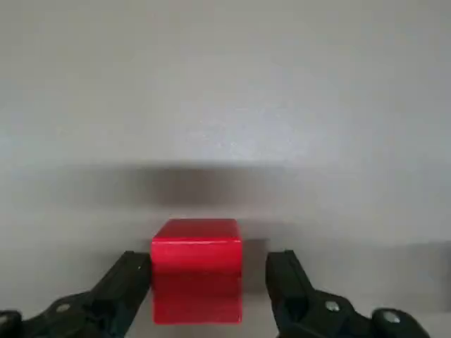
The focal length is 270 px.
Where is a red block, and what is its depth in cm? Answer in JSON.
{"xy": [196, 253], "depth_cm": 14.2}
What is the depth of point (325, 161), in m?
0.20
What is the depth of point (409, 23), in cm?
19.6
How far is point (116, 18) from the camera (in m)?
0.19
